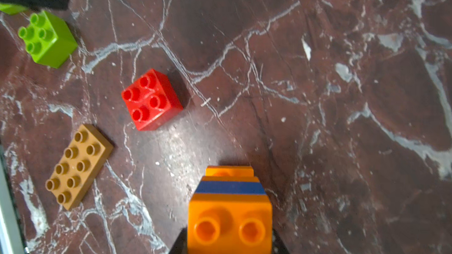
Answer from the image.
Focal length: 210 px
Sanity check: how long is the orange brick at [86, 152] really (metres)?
0.065
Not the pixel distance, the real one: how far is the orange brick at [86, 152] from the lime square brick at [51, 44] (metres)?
0.092
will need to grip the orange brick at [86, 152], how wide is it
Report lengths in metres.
0.034
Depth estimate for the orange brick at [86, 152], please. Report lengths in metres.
0.170
